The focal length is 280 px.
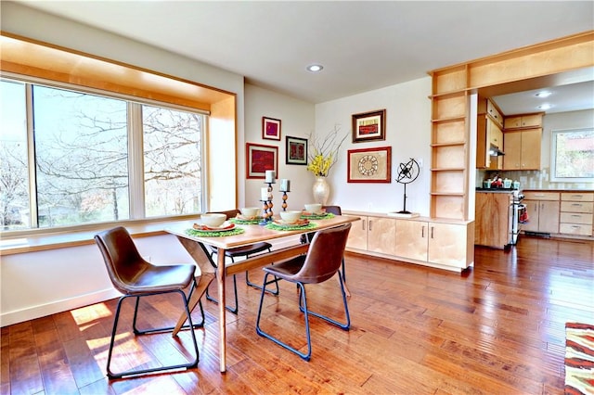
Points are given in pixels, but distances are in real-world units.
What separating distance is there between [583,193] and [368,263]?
14.7 ft

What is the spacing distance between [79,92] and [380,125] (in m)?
3.78

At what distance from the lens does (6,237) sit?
247 cm

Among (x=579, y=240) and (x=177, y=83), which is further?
(x=579, y=240)

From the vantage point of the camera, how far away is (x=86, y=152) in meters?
2.91

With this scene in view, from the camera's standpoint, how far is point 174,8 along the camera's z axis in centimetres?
222

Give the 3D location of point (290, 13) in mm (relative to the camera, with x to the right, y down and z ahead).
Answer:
(-49, -1505, 2295)

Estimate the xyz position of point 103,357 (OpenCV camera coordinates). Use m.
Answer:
(-1.25, 1.04, 1.82)

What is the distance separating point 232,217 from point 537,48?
3587mm

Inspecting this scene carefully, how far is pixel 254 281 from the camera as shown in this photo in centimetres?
321

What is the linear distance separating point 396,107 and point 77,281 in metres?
4.36

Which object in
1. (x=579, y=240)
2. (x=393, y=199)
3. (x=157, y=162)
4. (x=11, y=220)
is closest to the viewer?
(x=11, y=220)

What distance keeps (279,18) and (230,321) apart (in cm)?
255

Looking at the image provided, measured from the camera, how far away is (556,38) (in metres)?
2.72

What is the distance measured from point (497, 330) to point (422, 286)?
903mm

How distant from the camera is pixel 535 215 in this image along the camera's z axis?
5617mm

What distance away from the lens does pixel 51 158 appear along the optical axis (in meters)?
2.70

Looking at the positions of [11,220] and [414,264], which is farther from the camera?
[414,264]

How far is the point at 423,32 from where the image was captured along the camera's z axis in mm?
2617

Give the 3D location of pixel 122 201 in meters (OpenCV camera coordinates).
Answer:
(-1.96, 0.05, 3.16)

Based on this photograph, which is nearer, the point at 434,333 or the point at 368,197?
the point at 434,333

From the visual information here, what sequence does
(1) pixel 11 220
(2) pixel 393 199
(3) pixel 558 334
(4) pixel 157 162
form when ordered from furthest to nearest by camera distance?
1. (2) pixel 393 199
2. (4) pixel 157 162
3. (1) pixel 11 220
4. (3) pixel 558 334

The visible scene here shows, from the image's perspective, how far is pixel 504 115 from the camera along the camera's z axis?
5902mm
